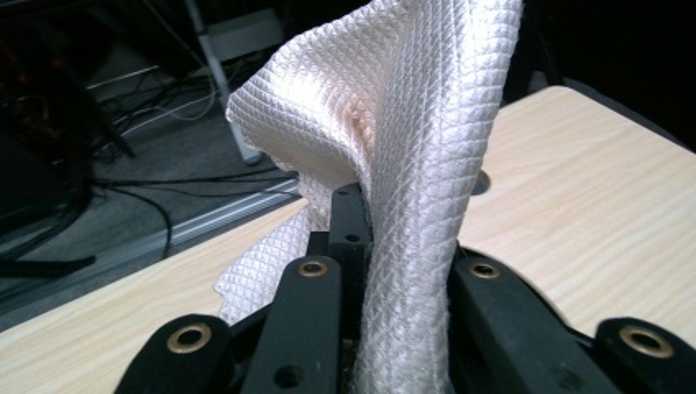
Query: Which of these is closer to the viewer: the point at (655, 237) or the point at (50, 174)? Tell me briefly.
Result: the point at (655, 237)
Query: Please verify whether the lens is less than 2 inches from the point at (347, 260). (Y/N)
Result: N.
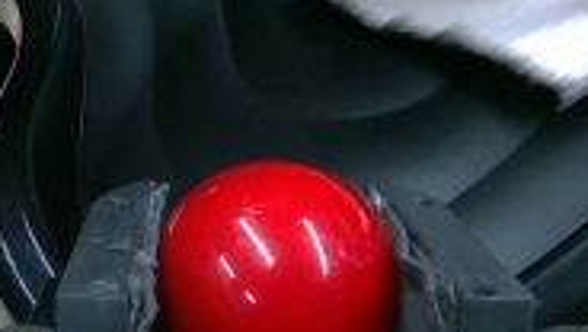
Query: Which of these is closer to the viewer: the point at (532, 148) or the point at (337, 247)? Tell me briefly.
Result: the point at (337, 247)
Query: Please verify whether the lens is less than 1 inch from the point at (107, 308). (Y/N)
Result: N.
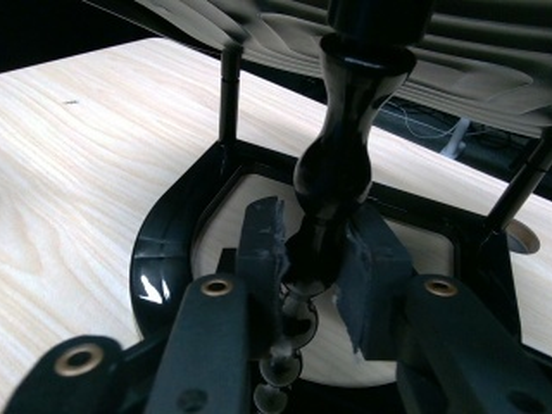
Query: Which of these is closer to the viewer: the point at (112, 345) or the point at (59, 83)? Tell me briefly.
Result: the point at (112, 345)
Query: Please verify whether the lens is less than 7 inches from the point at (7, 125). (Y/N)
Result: N.
